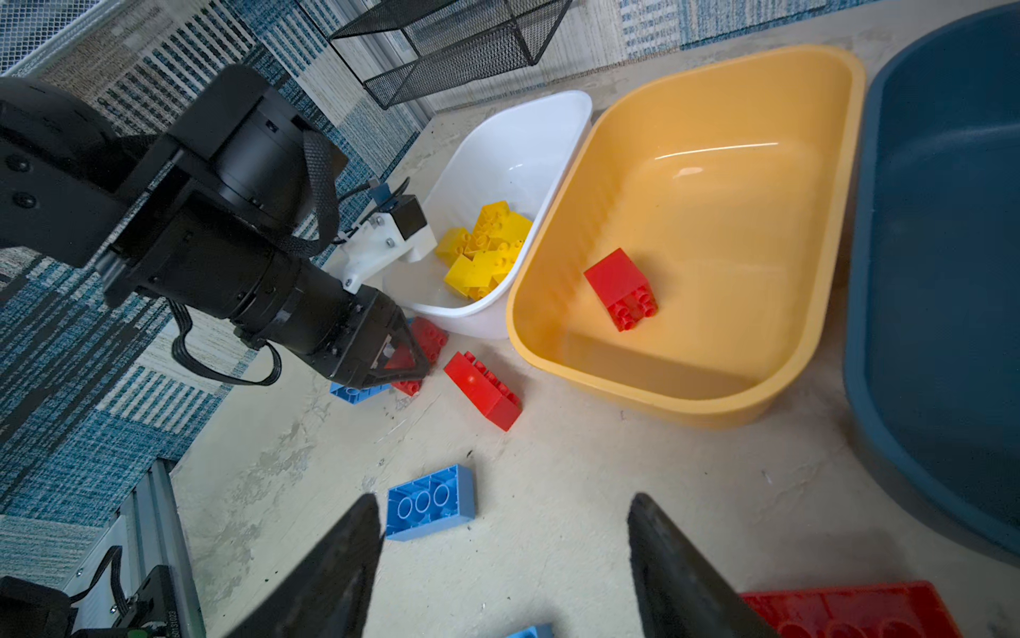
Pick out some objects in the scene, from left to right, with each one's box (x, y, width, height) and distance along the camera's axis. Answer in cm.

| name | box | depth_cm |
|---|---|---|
| white plastic bin | [380, 90, 212, 249] | 43.2 |
| blue toy brick | [386, 464, 89, 77] | 25.6 |
| yellow toy brick | [444, 255, 47, 42] | 34.7 |
| red toy brick | [445, 351, 77, 80] | 25.8 |
| yellow toy brick | [463, 233, 27, 25] | 37.5 |
| yellow toy brick | [473, 247, 41, 31] | 32.1 |
| yellow toy brick | [474, 201, 37, 31] | 39.2 |
| yellow toy brick | [488, 212, 45, 31] | 35.0 |
| yellow plastic bin | [507, 46, 358, 380] | 28.1 |
| red toy brick | [584, 248, 74, 83] | 23.9 |

